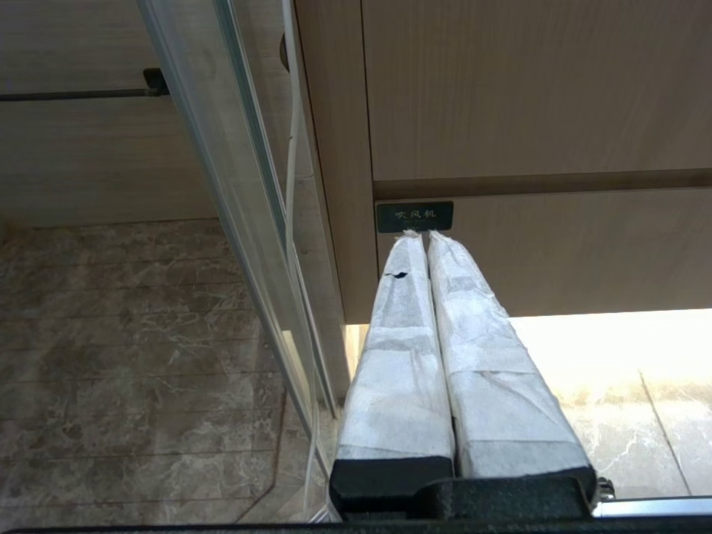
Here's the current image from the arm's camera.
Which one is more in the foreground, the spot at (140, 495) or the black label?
black label

